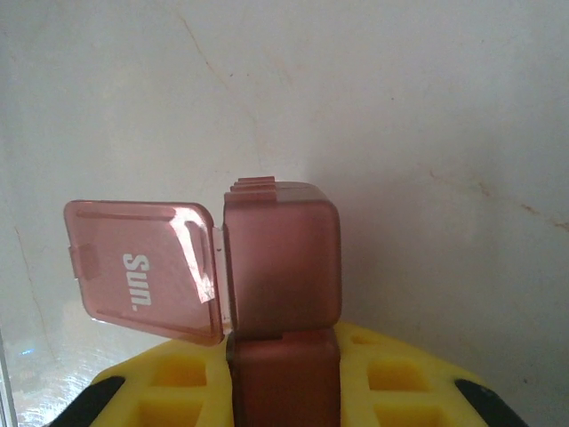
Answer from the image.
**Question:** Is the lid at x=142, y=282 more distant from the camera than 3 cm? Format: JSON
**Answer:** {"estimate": true}

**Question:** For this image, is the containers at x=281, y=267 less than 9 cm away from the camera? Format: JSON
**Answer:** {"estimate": true}

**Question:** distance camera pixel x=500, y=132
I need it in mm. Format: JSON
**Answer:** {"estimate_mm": 79}

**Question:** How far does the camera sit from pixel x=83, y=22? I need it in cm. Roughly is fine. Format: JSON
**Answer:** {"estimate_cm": 16}

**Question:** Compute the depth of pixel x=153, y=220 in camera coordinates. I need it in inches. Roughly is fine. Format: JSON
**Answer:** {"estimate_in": 3}

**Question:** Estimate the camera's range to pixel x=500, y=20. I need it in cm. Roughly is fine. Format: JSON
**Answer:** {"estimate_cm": 8}

